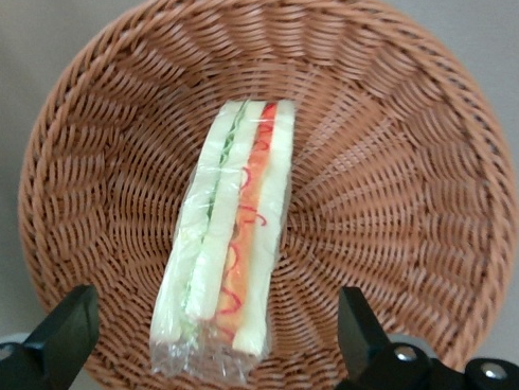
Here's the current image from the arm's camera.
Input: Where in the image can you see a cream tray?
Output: not in view
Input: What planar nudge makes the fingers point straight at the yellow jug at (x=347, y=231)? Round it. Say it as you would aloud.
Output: no yellow jug in this image
Input: Where in the image can you see the basket?
Output: (x=408, y=145)
